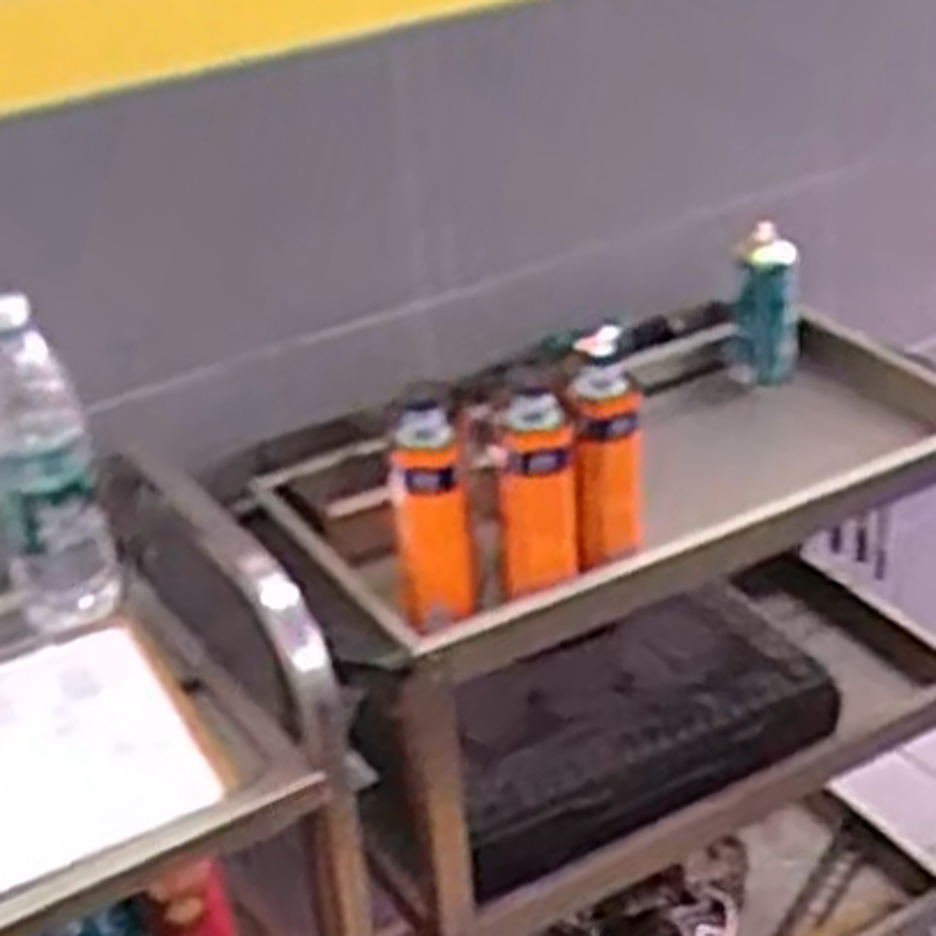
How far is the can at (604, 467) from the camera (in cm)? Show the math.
Edges: (601, 365), (618, 559)
Actual size ≈ 17.6 cm
Apparent size = √((618 - 601)² + (559 - 365)²) = 195 px
Focal length ≈ 1640 px
Depth = focal length · actual size / apparent size = 1640 · 17.6 / 195 = 148.0 cm
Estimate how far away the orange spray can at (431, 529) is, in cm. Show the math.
Edges: (418, 401), (442, 626)
Actual size ≈ 19.4 cm
Apparent size = √((442 - 418)² + (626 - 401)²) = 226 px
Depth = focal length · actual size / apparent size = 1640 · 19.4 / 226 = 140.8 cm
